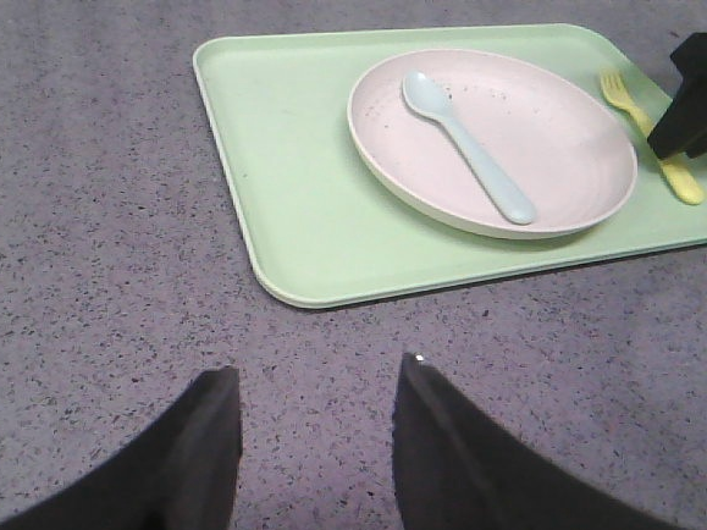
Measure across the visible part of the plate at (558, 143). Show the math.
True size ≈ 19.4 cm
Opposite edges: (347, 108), (635, 180)
Size in pixels = sqrt((635 - 347)^2 + (180 - 108)^2) = 297 px
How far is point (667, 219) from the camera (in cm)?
41.3
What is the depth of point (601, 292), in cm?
36.5
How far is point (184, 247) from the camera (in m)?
0.348
